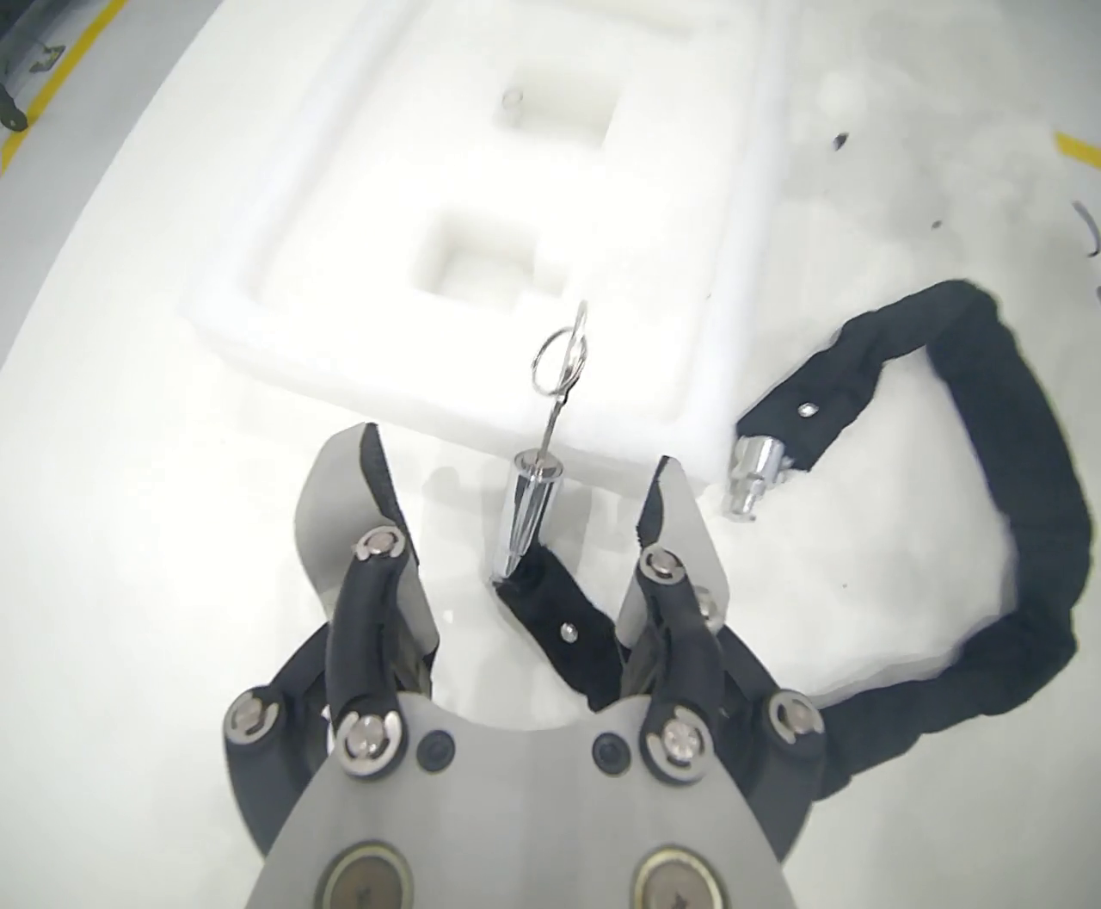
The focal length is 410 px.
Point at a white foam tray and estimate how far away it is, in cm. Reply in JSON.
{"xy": [422, 225], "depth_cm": 16.6}
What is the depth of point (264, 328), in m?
0.144
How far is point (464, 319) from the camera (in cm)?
15.3
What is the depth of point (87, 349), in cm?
18.0
